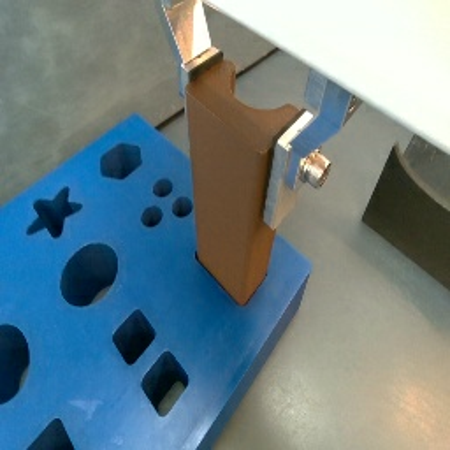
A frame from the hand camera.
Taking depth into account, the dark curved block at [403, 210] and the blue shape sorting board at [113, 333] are 25.6 centimetres apart.
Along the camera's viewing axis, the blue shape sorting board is 18.5 centimetres out.
